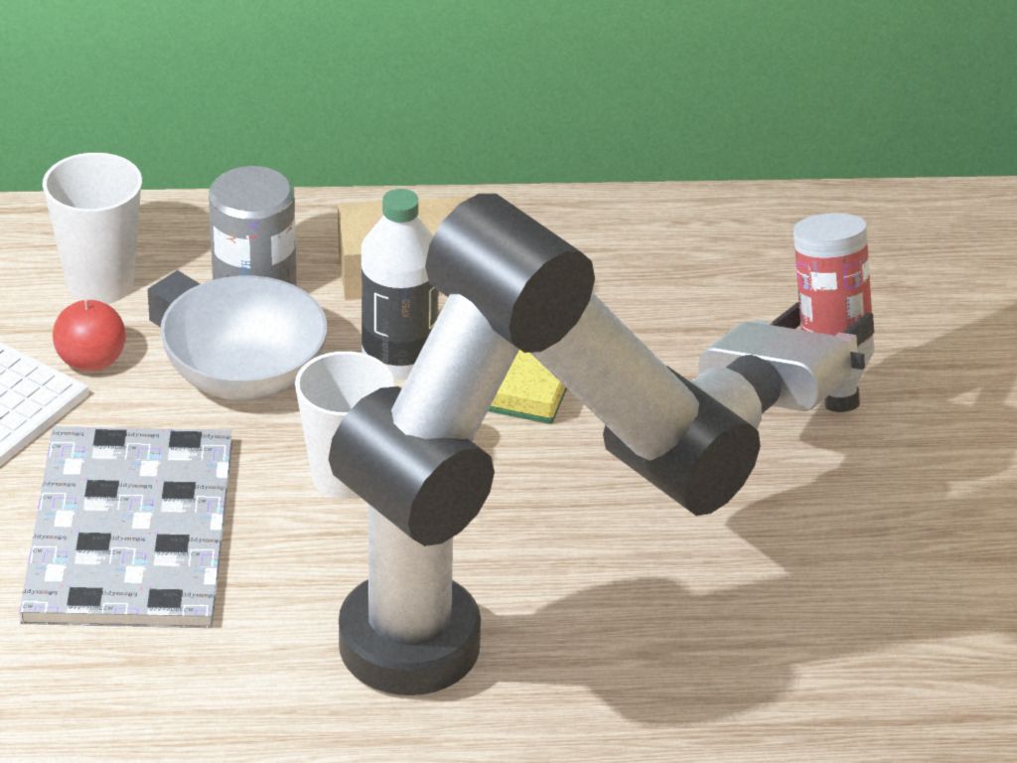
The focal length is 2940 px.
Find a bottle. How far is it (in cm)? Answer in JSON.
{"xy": [397, 285], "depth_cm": 244.9}
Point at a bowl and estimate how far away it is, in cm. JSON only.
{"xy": [243, 336], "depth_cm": 254.2}
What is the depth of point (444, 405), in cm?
210.4
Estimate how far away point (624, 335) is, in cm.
217.2
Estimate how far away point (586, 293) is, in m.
2.11
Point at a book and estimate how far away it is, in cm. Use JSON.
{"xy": [128, 528], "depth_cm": 234.5}
